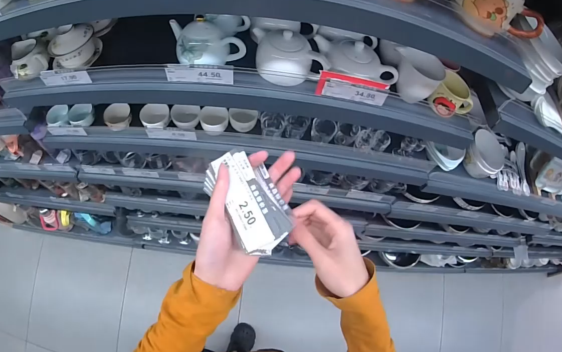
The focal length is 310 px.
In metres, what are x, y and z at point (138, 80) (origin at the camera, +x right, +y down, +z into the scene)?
(-0.214, -0.155, 0.428)

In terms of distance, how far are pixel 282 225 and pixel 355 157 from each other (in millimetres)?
373

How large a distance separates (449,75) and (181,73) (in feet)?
1.390

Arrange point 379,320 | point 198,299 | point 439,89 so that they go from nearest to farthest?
point 198,299
point 379,320
point 439,89

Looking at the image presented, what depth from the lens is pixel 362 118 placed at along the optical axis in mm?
599

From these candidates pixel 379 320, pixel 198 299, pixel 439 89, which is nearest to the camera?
pixel 198 299

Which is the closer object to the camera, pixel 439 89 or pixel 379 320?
pixel 379 320

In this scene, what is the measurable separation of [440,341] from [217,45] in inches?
74.85

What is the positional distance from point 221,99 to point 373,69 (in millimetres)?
285

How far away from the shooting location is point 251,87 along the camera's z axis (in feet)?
1.508

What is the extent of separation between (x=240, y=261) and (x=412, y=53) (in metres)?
0.405

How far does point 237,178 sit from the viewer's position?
0.318 m

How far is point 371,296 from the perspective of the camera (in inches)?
12.38

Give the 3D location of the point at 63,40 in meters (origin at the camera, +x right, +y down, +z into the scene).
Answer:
(-0.334, -0.236, 0.371)

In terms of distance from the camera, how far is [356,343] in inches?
13.89

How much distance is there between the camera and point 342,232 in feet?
1.058

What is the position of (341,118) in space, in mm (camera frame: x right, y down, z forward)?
(121, -114, 598)

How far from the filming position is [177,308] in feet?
0.988

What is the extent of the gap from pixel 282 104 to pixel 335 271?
371mm

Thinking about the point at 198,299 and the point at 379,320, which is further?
the point at 379,320

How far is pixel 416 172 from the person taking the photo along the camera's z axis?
0.646 metres

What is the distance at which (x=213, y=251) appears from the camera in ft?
0.942
